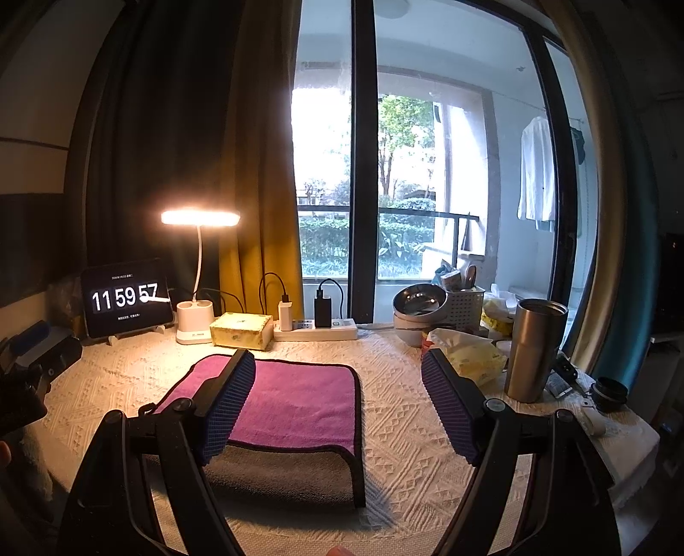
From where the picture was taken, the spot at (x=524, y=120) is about 142.4 centimeters away.
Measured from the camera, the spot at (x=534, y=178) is 136.0 centimeters away.
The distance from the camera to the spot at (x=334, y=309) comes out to 82.5 centimeters.
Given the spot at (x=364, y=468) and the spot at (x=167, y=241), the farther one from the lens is the spot at (x=167, y=241).
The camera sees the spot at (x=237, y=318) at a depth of 54.2 centimeters.
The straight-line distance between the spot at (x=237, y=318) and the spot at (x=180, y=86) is 63.7 centimeters.
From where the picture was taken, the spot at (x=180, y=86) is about 46.1 centimeters away.
